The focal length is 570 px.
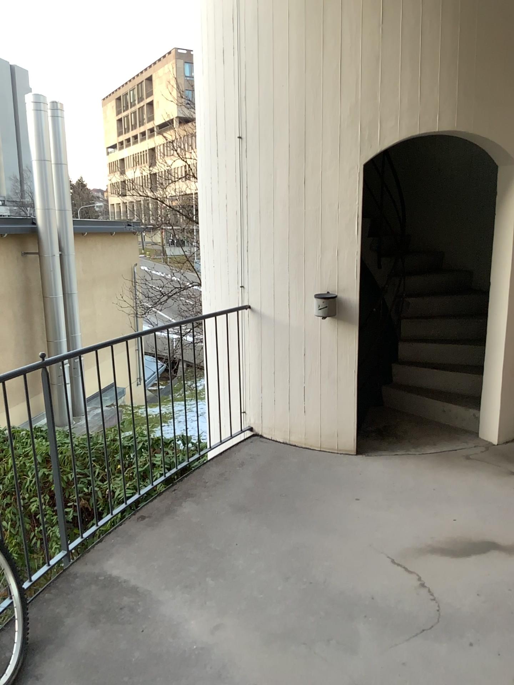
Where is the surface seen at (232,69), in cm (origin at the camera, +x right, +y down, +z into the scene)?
(-16, -190, 407)

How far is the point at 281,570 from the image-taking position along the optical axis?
2.68 m

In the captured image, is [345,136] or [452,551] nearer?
[452,551]

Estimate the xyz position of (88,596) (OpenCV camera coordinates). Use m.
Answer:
(-0.74, 1.15, 2.49)

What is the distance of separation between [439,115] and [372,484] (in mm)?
2369

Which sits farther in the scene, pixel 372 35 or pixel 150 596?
pixel 372 35

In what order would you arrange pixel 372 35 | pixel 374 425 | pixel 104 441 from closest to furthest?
pixel 104 441 → pixel 372 35 → pixel 374 425

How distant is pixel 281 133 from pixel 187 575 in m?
2.80

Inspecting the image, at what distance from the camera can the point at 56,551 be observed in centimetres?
273

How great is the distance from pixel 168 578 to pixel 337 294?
2104 mm

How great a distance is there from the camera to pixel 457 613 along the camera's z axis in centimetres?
238

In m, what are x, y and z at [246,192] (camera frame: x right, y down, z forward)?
(-0.07, -1.04, 4.13)

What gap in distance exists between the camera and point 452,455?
13.1 ft

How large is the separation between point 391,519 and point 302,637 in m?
1.08

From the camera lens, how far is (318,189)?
3789 millimetres

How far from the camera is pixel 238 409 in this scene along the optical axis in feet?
15.2

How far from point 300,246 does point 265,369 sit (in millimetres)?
958

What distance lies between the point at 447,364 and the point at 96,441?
10.3 ft

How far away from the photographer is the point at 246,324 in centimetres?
433

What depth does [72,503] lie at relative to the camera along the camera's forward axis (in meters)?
2.83

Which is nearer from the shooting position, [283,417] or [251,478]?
[251,478]

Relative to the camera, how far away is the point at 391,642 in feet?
7.27

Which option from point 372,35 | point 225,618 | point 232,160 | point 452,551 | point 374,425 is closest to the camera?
point 225,618
